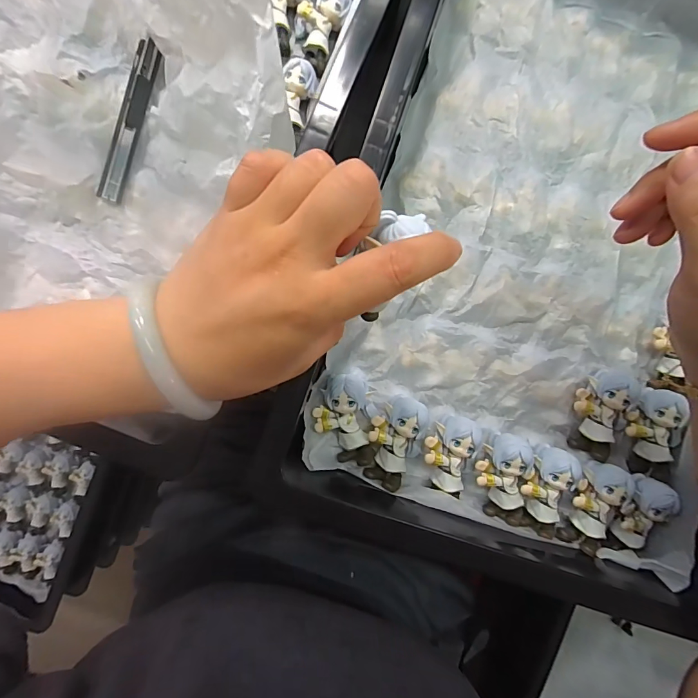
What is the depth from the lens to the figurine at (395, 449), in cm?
27.8
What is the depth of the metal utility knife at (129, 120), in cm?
27.6
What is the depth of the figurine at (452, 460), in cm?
27.8
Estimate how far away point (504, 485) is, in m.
0.268
